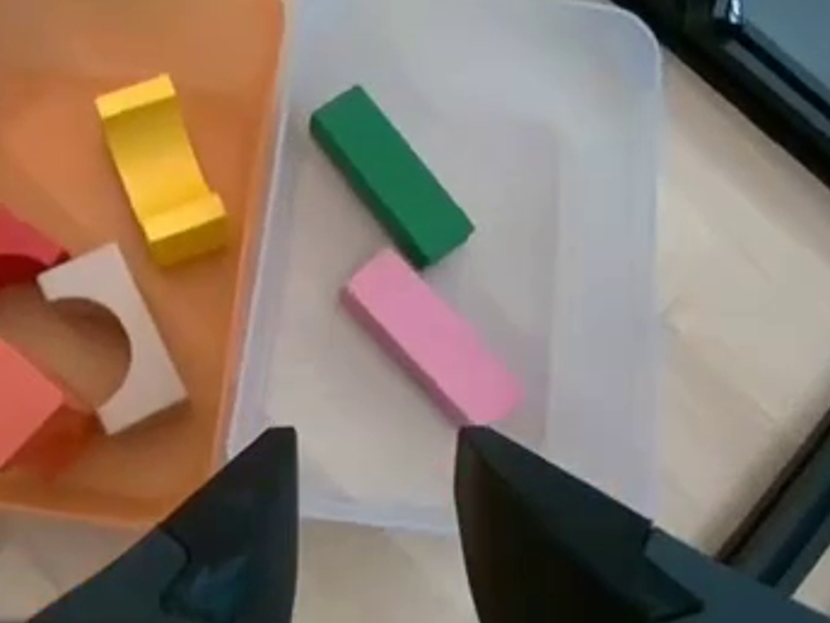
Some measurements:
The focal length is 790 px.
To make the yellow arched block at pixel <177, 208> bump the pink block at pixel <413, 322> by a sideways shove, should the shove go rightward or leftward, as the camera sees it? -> Rightward
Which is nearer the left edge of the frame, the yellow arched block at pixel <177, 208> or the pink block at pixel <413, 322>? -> The yellow arched block
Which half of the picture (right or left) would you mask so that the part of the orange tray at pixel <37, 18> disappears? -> Left
